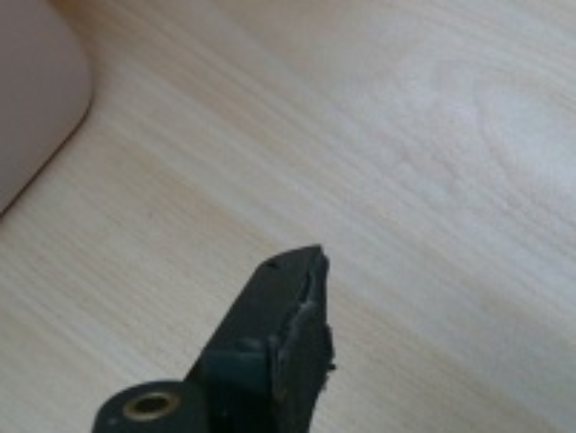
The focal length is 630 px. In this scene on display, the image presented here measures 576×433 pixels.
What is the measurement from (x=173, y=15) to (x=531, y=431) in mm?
159

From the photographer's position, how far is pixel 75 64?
0.609 ft

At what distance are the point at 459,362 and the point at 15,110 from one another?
12.9 cm

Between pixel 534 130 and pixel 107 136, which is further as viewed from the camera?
pixel 107 136

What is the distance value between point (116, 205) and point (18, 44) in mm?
46

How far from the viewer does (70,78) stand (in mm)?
184

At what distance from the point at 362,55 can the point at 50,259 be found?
10.5 centimetres

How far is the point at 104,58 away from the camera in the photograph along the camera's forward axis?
20.3cm

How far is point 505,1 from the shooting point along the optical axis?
18.1 centimetres

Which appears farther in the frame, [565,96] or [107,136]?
[107,136]

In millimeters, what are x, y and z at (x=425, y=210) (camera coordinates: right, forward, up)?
(38, 168, 2)

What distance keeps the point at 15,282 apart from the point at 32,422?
0.038 metres

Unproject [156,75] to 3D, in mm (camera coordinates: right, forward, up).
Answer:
(-37, 197, 41)

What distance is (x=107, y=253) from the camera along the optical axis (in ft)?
0.603

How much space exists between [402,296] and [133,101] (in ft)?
0.321

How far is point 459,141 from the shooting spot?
0.172m

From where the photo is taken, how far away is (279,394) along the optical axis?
7.3 cm

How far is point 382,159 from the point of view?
6.89 inches

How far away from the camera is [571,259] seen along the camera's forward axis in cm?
15.6

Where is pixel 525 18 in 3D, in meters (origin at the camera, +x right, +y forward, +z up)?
(0.070, 0.178, 0.059)

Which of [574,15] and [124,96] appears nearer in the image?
[574,15]
